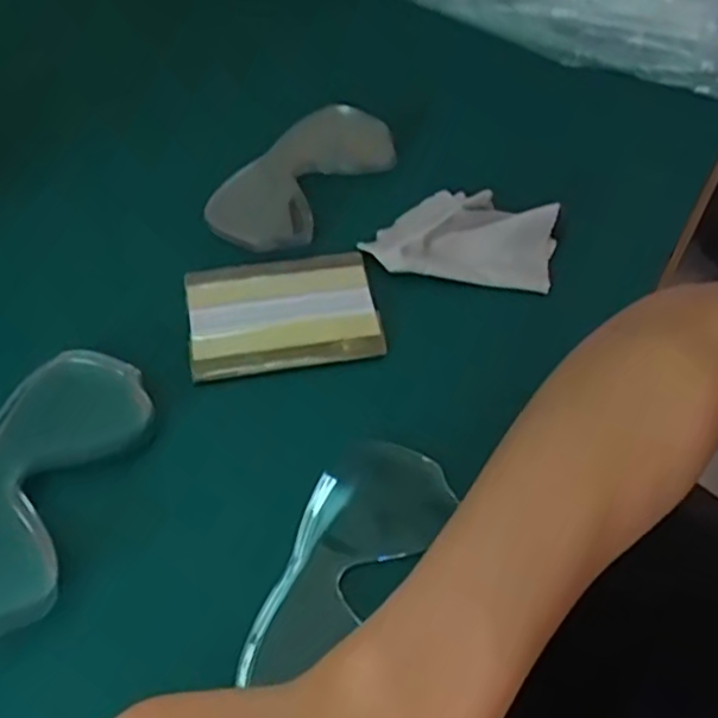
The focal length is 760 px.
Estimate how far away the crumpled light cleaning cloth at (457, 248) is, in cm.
44.6
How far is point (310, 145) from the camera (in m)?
0.464
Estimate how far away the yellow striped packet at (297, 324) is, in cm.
41.7
